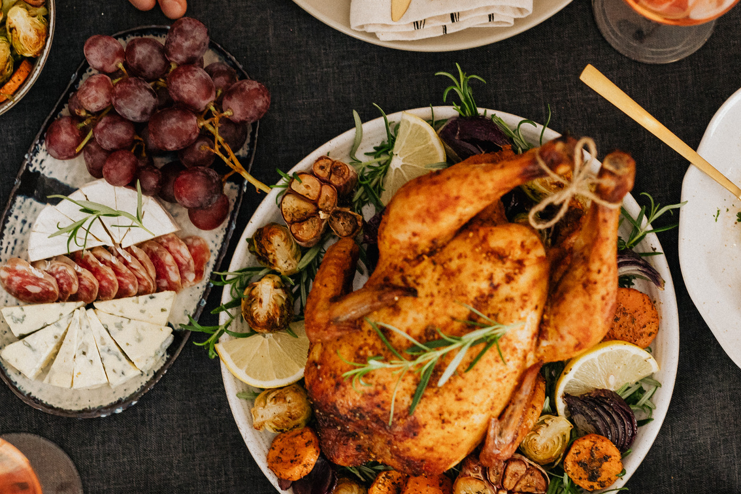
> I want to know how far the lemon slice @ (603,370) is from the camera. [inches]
23.1in
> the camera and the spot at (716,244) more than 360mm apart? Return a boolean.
True
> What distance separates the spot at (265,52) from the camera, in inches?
25.6in
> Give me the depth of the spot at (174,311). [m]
0.618m
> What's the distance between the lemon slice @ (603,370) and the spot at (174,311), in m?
0.288m
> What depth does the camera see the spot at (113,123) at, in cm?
59.7cm
